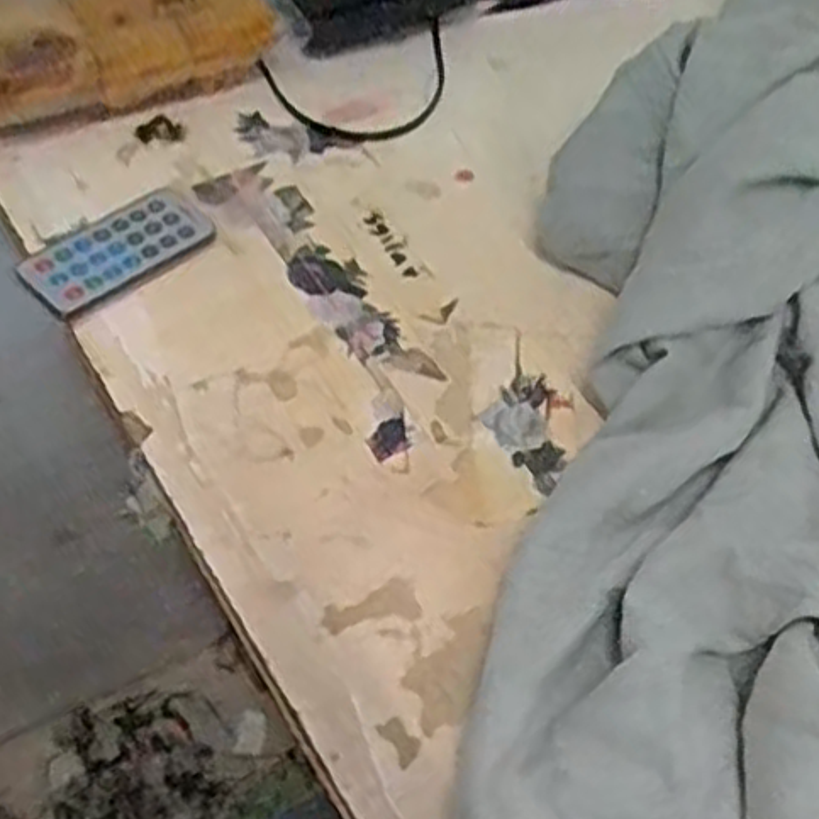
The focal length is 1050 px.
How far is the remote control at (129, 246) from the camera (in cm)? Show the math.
Edge pixels: (33, 294), (198, 205)
True size across the line of sight ~ 8.4 cm
Size in the image = sqrt((198 - 33)**2 + (294 - 205)**2) = 187 px
Distance = focal length * true size / size in the image = 1050 * 8.4 / 187 = 47.2 cm
